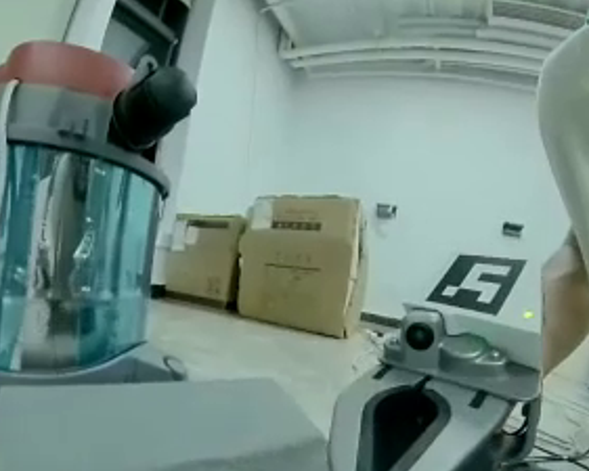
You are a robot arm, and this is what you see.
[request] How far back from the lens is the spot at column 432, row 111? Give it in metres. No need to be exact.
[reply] 3.12
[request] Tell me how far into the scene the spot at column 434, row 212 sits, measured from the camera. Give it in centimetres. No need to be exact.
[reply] 295
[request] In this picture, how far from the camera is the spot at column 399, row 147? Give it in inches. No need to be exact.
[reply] 124
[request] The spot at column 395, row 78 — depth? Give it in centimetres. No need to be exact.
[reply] 331
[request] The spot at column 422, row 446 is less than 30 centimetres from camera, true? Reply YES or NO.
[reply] YES
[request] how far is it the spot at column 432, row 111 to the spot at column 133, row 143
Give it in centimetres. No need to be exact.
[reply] 337
